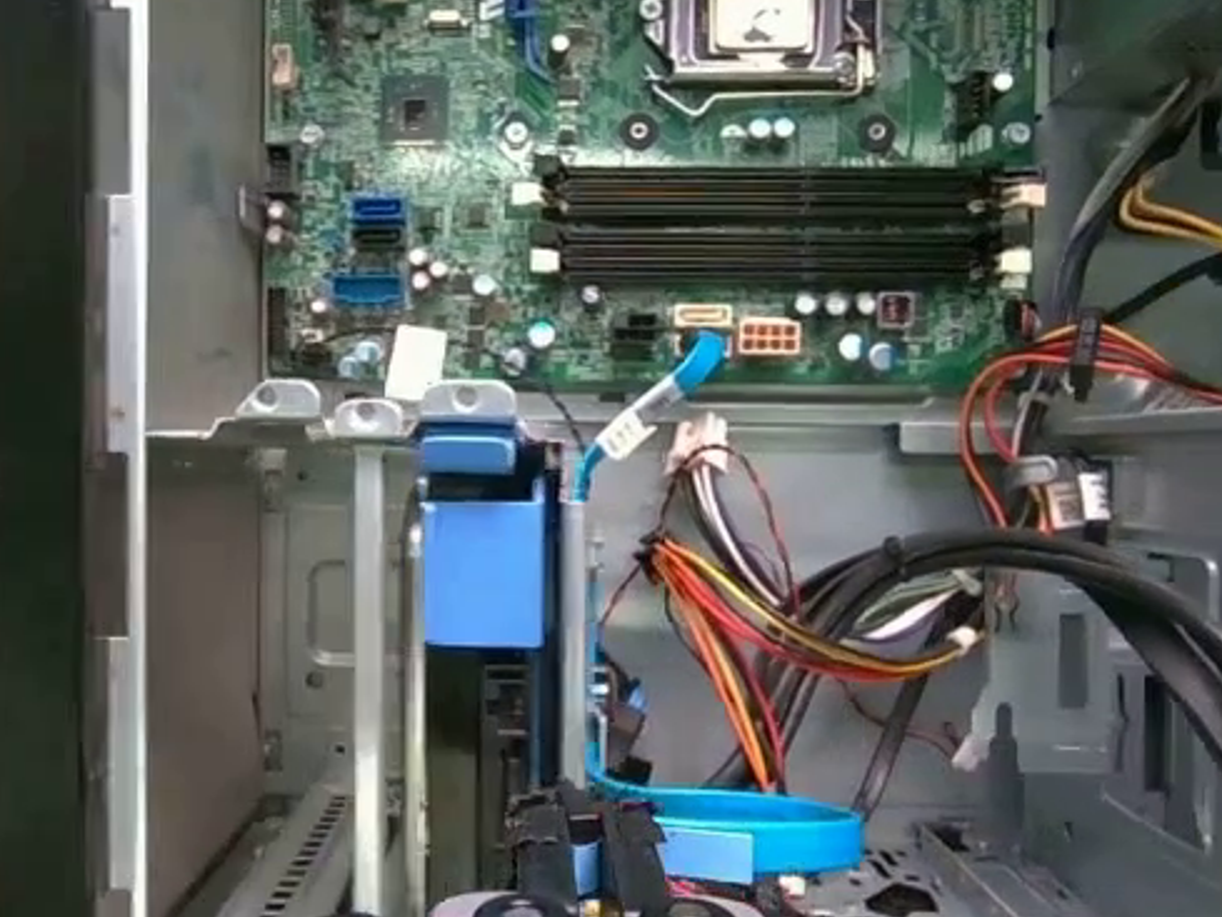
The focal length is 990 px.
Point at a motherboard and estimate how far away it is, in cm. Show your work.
Pixel: (601, 113)
Edge pixels: (268, 127), (1033, 127)
Span in pixels = 1033 - 268 = 765 px
Real span ~ 24.2 cm
Distance from the camera = focal length * real span / span in pixels = 990 * 24.2 / 765 = 31.3 cm
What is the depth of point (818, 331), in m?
0.311
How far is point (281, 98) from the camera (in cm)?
32.1
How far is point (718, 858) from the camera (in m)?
0.162
